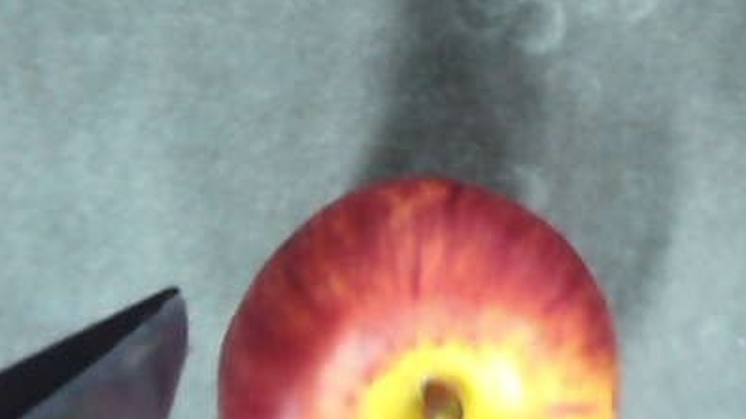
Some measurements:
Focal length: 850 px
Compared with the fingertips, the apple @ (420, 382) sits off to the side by 0.5 inches to the left.
